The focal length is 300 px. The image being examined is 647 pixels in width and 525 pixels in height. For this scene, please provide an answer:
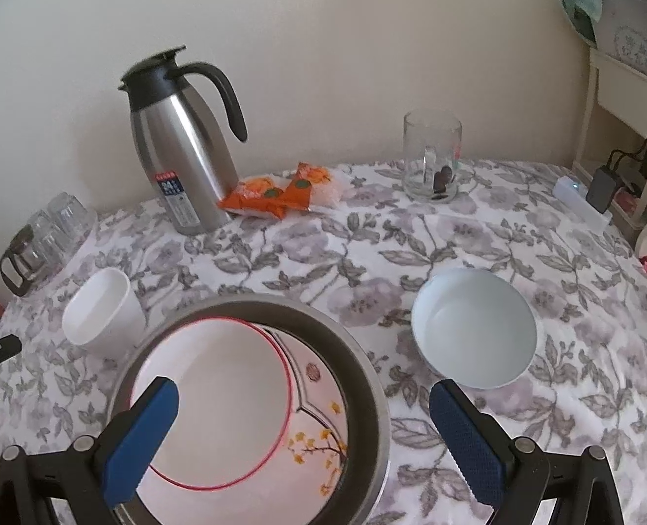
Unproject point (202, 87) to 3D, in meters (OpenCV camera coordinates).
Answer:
(-0.196, -0.303, 0.419)

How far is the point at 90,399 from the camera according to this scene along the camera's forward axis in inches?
9.98

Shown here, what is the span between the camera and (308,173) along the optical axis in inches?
16.30

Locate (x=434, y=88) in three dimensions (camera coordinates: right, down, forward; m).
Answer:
(0.193, -0.302, 0.431)

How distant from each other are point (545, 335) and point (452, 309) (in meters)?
0.116

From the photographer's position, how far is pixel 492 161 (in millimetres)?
475

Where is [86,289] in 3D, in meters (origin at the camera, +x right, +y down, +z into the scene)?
(-0.310, 0.028, 0.306)

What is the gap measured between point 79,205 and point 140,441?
2.101ft

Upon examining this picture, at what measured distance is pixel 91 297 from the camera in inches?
12.30

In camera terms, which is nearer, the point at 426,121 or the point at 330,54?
the point at 426,121

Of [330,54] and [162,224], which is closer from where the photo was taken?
[330,54]

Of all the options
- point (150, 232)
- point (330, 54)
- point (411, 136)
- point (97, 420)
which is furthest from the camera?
point (150, 232)

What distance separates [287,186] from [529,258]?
34.2 centimetres

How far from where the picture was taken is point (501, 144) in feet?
1.599

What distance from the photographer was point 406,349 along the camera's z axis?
0.265m

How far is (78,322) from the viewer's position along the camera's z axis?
0.956 ft

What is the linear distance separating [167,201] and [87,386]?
0.279m

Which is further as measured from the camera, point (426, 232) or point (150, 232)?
point (150, 232)

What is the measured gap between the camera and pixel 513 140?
0.477m

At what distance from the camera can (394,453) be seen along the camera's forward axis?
0.660 feet

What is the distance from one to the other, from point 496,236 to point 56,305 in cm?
70.5

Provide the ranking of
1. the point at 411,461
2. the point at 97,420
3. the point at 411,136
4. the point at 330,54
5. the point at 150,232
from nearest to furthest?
the point at 411,461 → the point at 97,420 → the point at 411,136 → the point at 330,54 → the point at 150,232

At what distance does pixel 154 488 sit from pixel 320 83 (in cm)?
55.6
